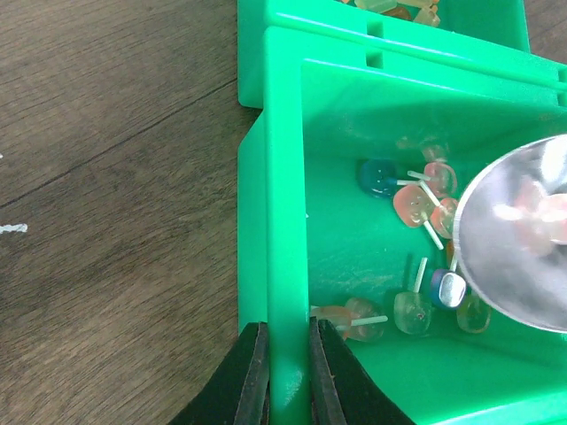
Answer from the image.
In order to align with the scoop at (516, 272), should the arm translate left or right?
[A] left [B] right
B
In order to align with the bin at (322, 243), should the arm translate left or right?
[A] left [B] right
B
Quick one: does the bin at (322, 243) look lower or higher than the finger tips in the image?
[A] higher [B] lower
A
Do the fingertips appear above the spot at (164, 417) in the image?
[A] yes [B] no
A
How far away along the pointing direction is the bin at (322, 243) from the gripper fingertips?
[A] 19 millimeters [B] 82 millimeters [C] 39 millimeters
B
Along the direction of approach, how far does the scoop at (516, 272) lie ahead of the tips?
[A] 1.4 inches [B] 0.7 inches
A
